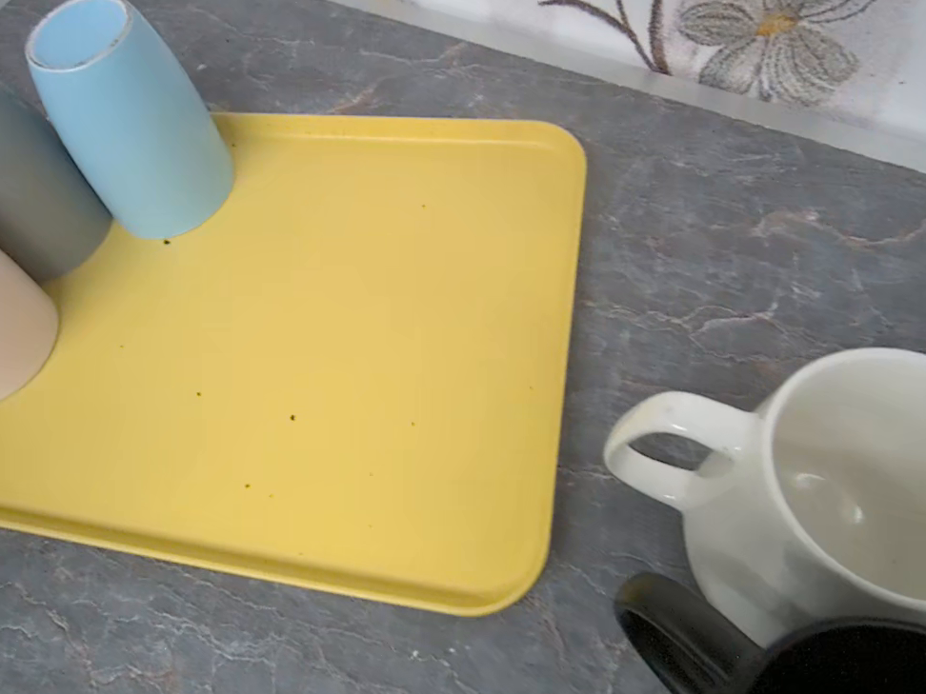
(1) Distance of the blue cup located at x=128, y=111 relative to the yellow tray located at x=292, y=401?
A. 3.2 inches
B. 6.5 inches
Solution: B.
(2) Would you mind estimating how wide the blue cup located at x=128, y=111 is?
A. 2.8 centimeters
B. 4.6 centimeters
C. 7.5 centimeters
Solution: C.
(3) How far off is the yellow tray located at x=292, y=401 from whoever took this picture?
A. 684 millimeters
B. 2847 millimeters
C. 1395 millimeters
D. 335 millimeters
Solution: D.
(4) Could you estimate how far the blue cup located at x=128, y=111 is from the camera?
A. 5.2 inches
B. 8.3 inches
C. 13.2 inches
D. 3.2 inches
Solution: C.
